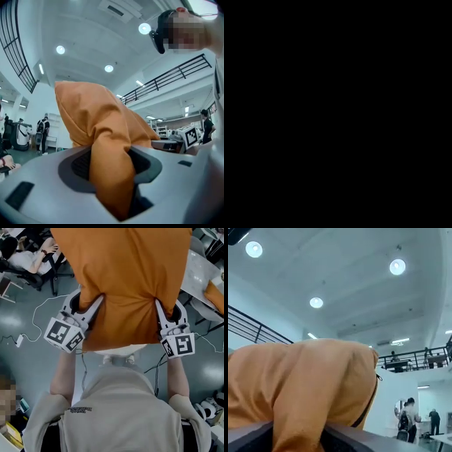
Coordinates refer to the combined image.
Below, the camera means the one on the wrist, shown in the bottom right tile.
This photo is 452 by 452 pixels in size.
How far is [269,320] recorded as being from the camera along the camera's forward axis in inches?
153.69

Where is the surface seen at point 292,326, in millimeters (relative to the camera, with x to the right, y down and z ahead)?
(-2099, -651, 4982)

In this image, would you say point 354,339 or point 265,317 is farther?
point 354,339

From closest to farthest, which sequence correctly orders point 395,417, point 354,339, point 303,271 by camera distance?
point 395,417 < point 303,271 < point 354,339

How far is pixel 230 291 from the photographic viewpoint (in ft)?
8.717

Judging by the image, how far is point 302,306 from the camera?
5756 mm

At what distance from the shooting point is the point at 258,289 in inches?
144.67

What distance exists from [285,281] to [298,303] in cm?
122.5

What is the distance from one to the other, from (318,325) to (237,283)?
4599mm

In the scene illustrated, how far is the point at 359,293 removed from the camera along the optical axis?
18.854 feet

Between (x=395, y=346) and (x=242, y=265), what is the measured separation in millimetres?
10127

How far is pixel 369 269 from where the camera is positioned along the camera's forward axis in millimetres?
4739

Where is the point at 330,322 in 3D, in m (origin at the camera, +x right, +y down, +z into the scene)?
(-0.541, -1.096, 7.341)

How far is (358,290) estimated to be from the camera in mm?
5582

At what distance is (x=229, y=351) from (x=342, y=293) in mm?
5291

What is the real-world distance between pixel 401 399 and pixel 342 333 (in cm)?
574.8

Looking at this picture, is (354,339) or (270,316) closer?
(270,316)

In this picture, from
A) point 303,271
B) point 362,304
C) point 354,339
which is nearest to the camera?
point 303,271

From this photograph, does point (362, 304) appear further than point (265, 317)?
Yes

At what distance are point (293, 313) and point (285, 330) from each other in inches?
41.50

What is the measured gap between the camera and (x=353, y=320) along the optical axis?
729.3cm

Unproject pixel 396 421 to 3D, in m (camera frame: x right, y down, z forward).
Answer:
(1.925, 2.328, 3.091)

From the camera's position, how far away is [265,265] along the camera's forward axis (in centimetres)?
377.9
